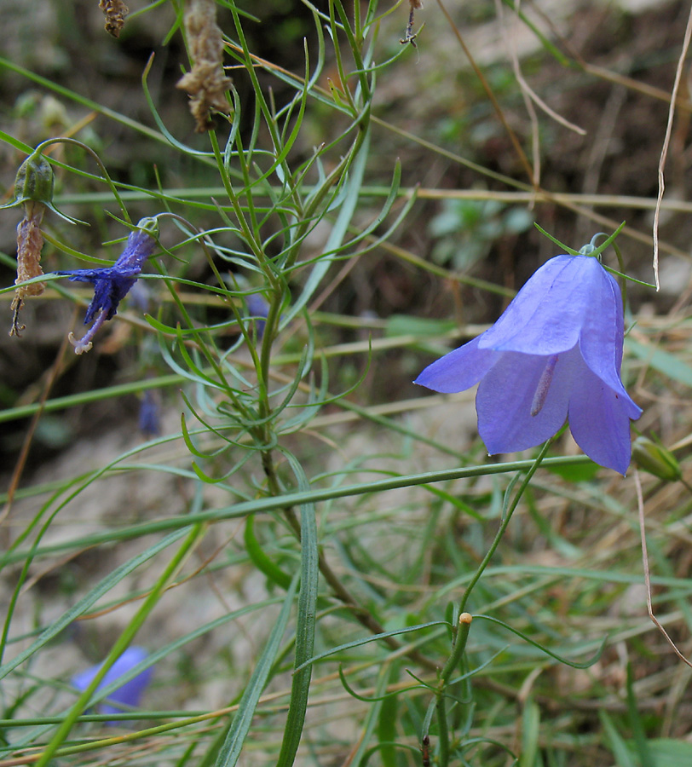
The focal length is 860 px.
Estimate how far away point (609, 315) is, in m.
0.087
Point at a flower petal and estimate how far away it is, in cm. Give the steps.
Location: (605, 337)
Edge pixels: (600, 268), (631, 417)
Size in the image = √((631 - 600)² + (417 - 268)²) = 152 px
True size ≈ 1.5 cm
Depth = focal length · true size / size in the image = 860 · 1.5 / 152 = 8.5 cm
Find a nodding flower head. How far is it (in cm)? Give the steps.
Location: (550, 366)
Edge pixels: (508, 451), (598, 262)
Size in the image = √((598 - 508)² + (451 - 262)²) = 209 px
True size ≈ 2.2 cm
Depth = focal length · true size / size in the image = 860 · 2.2 / 209 = 9.1 cm
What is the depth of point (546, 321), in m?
0.088
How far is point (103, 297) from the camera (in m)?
0.084
